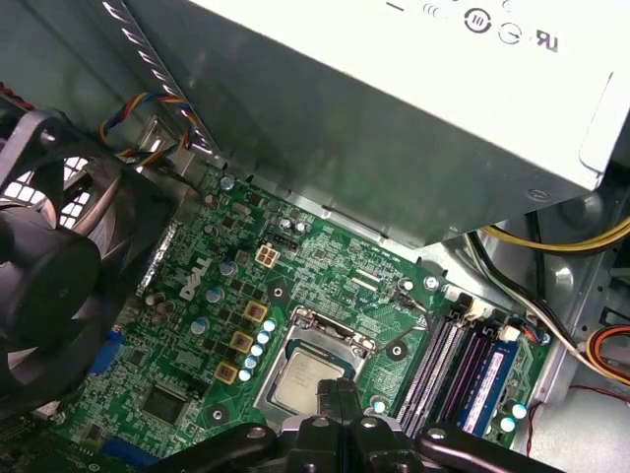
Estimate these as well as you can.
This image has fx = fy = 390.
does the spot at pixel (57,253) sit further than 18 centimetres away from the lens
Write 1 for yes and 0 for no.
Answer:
0
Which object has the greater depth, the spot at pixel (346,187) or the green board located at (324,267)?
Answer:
the green board located at (324,267)
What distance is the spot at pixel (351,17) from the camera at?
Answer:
9 centimetres
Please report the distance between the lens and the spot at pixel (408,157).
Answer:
12 centimetres
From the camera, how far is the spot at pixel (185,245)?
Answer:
23 centimetres
